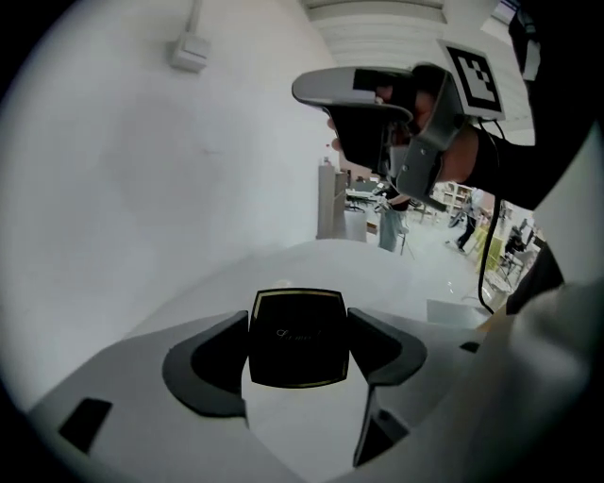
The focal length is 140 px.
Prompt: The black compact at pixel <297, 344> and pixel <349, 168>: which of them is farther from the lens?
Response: pixel <349, 168>

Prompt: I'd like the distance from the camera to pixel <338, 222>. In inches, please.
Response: 61.2 inches

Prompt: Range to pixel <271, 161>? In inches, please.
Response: 21.4 inches

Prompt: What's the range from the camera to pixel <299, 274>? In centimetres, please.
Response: 39.3 centimetres

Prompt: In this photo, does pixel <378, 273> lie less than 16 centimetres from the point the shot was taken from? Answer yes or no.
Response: no

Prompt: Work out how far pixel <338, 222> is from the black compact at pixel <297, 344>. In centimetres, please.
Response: 155.1 centimetres

